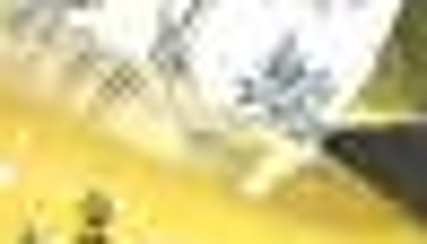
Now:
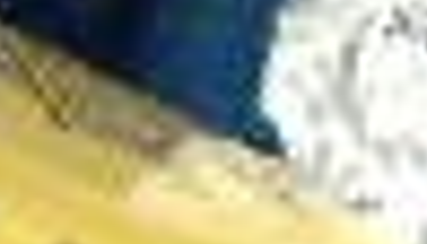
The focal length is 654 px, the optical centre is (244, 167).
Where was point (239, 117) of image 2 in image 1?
out of view
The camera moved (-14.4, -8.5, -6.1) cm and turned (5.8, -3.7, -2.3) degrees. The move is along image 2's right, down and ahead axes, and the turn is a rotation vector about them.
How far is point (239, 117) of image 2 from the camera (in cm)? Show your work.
Same point in image 1: out of view, so can't triangulate
Depth by eye ≈ 29.3 cm
